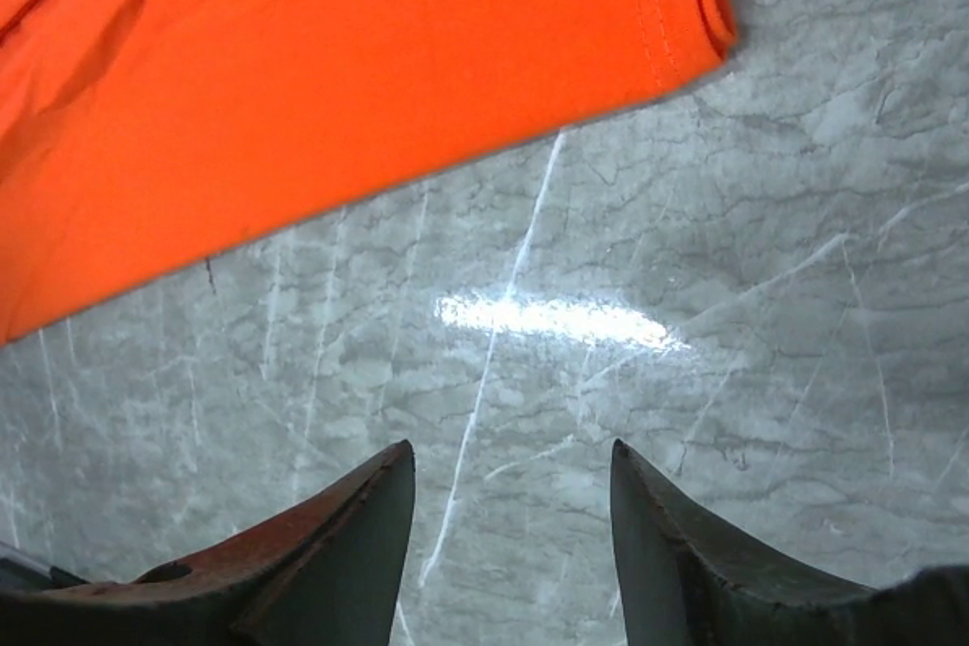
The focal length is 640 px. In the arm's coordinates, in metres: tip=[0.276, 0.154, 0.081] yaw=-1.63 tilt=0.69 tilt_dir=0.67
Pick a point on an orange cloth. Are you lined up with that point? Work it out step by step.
Orange cloth: pixel (179, 124)
Spot straight below the gripper: (620, 367)
Error right in the picture ≈ -0.188 m
Error up in the picture ≈ 0.074 m
Picture right, in the arm's axes = (cos(yaw), sin(yaw)) = (cos(-1.63), sin(-1.63)) = (-0.059, -0.998)
Picture up, in the arm's axes = (-sin(yaw), cos(yaw)) = (0.998, -0.059)
Move = error right × picture right + error up × picture up = -0.188 × (-0.059, -0.998) + 0.074 × (0.998, -0.059) = (0.085, 0.183) m
Goal = tip + move = (0.276, 0.154) + (0.085, 0.183) = (0.361, 0.337) m
Distance to move = √(0.085² + 0.183²) = 0.202 m
Lined up (within 0.02 m)? 0.202 ≥ 0.02, so no
